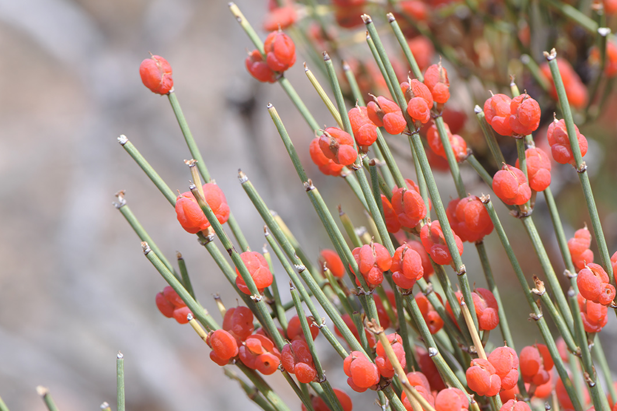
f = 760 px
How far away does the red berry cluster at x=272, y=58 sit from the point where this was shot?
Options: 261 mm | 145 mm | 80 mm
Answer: 145 mm
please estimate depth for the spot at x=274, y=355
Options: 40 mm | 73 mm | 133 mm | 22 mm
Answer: 133 mm
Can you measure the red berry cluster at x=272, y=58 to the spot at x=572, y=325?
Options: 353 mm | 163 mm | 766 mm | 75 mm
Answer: 75 mm
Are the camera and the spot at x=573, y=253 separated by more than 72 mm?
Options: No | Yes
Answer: Yes
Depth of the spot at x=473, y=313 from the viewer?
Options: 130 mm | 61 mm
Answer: 130 mm
